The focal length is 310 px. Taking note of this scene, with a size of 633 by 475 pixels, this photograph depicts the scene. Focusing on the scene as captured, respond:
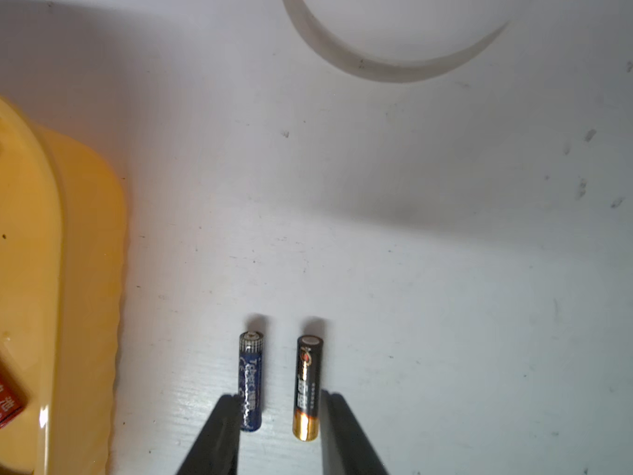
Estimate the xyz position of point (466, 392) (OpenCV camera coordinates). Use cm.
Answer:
(7.8, 7.7, 18.2)

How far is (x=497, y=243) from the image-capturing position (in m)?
0.18

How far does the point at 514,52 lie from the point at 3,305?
0.31m

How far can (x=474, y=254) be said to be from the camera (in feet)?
0.58

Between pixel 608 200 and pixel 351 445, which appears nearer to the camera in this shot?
pixel 351 445

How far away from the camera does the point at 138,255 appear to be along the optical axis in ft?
0.54

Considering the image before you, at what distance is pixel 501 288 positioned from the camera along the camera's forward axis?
17.8cm

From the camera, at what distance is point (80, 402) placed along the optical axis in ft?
0.41

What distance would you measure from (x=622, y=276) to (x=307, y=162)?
6.60 inches

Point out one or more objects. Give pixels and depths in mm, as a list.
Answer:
- black-and-gold battery [307,385]: 164 mm
- blue battery [251,380]: 163 mm

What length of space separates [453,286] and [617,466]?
123 millimetres

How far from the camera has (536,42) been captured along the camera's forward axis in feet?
0.55

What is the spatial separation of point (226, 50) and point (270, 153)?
56mm

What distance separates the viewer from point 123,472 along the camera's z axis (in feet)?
0.58

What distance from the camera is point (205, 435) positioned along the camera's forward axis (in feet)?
0.24

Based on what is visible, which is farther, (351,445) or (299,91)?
(299,91)

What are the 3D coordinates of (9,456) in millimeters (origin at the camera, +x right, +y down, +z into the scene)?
(-189, 125, 170)
